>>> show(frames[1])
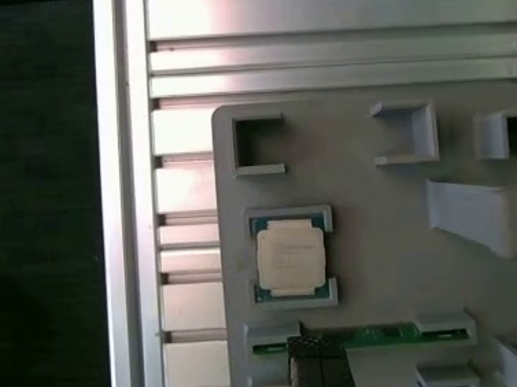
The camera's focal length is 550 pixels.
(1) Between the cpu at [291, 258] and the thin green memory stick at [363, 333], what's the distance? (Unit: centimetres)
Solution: 6.9
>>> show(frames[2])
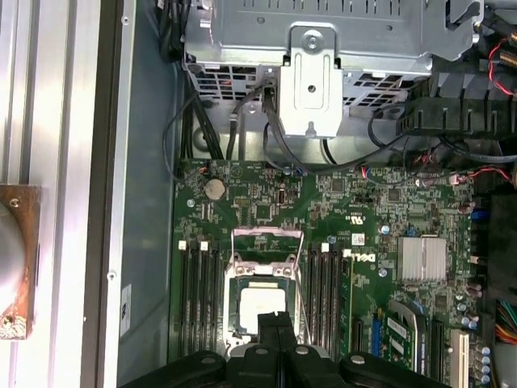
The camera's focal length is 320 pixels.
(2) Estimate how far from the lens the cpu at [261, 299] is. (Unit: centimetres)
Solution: 30.8
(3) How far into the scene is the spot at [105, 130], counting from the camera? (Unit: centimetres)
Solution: 16.8
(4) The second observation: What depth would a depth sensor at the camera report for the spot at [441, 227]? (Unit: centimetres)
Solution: 32.4
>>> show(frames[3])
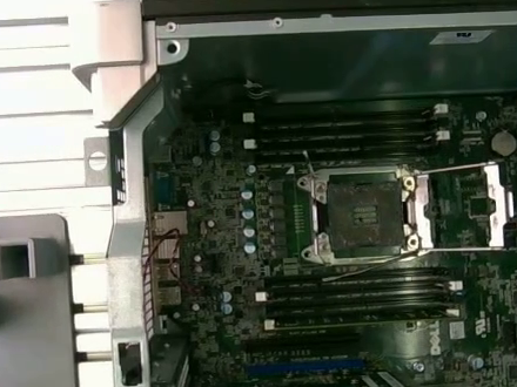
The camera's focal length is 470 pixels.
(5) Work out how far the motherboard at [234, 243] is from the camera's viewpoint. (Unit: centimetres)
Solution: 35.9
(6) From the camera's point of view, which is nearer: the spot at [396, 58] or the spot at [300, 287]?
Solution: spot at [396, 58]
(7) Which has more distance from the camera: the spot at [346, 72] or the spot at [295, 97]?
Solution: spot at [295, 97]
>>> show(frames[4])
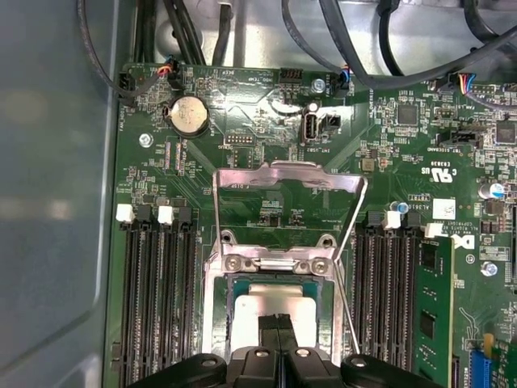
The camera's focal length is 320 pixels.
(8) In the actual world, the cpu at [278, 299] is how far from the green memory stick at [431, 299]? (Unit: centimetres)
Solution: 7.6
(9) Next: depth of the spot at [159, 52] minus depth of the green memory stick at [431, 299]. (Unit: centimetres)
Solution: 3.6
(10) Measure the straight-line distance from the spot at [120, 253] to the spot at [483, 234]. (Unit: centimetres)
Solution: 20.3
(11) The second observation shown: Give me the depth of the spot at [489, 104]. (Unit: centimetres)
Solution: 25.3
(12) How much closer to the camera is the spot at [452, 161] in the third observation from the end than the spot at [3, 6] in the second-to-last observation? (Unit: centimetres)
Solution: 5.7
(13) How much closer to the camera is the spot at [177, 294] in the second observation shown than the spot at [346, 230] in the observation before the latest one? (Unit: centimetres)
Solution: 5.1
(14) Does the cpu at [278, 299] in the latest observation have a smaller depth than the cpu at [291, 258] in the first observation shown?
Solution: yep
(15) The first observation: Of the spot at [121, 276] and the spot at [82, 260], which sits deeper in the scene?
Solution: spot at [82, 260]
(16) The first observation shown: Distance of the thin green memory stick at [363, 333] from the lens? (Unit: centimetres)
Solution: 35.9
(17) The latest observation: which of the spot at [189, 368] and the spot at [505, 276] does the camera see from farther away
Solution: spot at [505, 276]
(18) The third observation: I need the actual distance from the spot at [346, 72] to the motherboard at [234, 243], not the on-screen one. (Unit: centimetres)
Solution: 14.8
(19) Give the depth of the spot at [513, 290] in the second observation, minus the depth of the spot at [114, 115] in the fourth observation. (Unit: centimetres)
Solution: 9.6
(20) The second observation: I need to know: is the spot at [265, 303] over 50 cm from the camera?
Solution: nope
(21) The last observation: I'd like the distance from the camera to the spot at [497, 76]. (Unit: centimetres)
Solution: 19.3
